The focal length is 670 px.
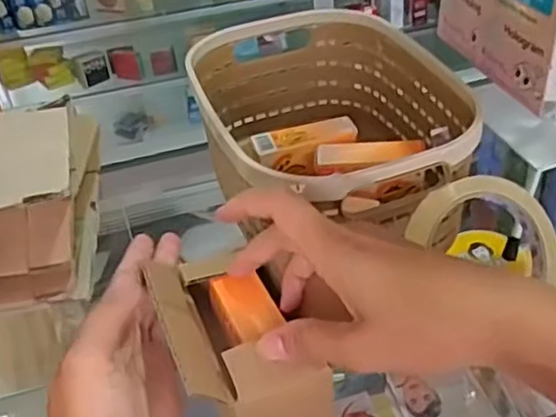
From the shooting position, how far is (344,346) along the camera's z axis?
0.288m

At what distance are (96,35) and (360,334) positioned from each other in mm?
1712

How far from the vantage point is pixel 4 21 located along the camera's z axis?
68.70 inches

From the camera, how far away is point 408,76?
0.493m

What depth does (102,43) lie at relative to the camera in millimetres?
1842

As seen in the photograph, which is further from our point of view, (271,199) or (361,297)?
(271,199)

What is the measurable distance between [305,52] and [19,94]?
75.54 inches

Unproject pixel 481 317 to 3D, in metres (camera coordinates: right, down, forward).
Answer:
(0.080, 0.043, 0.260)

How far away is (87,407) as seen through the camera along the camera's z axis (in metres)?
0.284

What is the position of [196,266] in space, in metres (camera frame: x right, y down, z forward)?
(-0.044, 0.032, 0.367)

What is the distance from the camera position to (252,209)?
0.321 metres

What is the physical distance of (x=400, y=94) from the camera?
0.514 m

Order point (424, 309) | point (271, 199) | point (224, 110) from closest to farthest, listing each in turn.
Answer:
point (424, 309) → point (271, 199) → point (224, 110)

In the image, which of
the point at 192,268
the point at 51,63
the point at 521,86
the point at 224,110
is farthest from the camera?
the point at 51,63

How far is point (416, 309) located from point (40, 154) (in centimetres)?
25.7

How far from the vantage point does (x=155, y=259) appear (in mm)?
375

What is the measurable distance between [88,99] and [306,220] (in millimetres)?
1719

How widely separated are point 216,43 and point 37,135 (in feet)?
0.486

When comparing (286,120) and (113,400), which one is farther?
(286,120)

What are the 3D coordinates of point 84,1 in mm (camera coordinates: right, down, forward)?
(-501, -538, 1774)

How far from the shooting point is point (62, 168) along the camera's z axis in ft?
1.314

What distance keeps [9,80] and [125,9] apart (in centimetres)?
39.4

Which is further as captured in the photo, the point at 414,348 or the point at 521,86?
the point at 521,86
